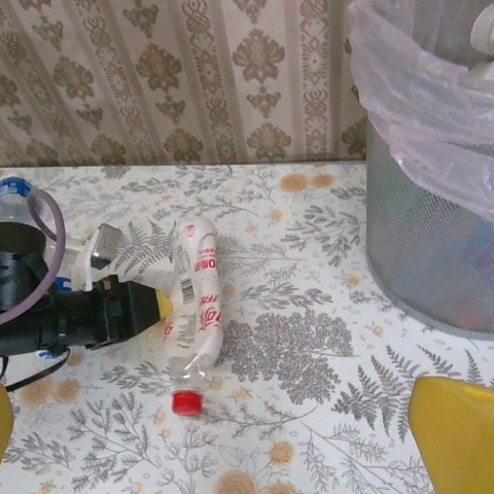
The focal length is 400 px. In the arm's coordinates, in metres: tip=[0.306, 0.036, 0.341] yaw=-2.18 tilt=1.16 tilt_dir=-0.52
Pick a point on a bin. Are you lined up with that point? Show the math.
Bin: pixel (450, 247)
Spot straight below the gripper: below the picture
Gap right in the picture ≈ 0.158 m
Gap up in the picture ≈ 0.171 m
Picture right, in the arm's axes = (cos(yaw), sin(yaw)) = (cos(-2.18), sin(-2.18)) = (-0.572, -0.820)
Picture up, in the arm's axes = (-sin(yaw), cos(yaw)) = (0.820, -0.572)
Move = gap right × picture right + gap up × picture up = 0.158 × (-0.572, -0.820) + 0.171 × (0.820, -0.572) = (0.050, -0.227) m
New position = tip + move = (0.306, 0.036) + (0.050, -0.227) = (0.356, -0.191) m
Length of the move = √(0.050² + (-0.227)²) = 0.232 m
Lined up (within 0.02 m)? 0.232 ≥ 0.02, so no
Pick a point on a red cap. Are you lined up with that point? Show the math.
Red cap: pixel (186, 401)
Spot straight below the gripper: below the picture
Gap right in the picture ≈ -0.084 m
Gap up in the picture ≈ 0.108 m
Picture right, in the arm's axes = (cos(yaw), sin(yaw)) = (cos(-2.18), sin(-2.18)) = (-0.572, -0.820)
Picture up, in the arm's axes = (-sin(yaw), cos(yaw)) = (0.820, -0.572)
Move = gap right × picture right + gap up × picture up = -0.084 × (-0.572, -0.820) + 0.108 × (0.820, -0.572) = (0.137, 0.007) m
New position = tip + move = (0.306, 0.036) + (0.137, 0.007) = (0.443, 0.043) m
Length of the move = √(0.137² + 0.007²) = 0.137 m
Lined up (within 0.02 m)? 0.137 ≥ 0.02, so no
